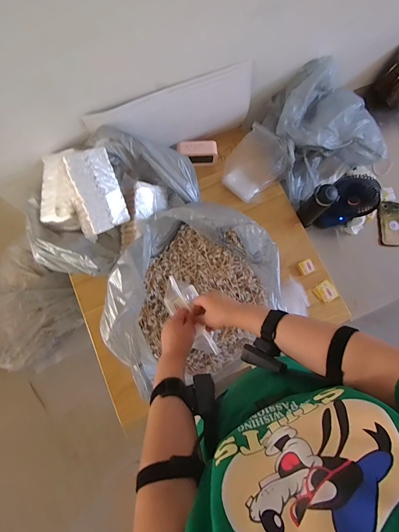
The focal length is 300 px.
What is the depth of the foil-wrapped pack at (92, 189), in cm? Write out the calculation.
Edges: (80, 150), (107, 231)
Physical span ≈ 23.0 cm
Apparent span = √((107 − 80)² + (231 − 150)²) = 85 px
Depth = focal length × physical span ÷ apparent span = 300 × 23.0 ÷ 85 = 81.2 cm
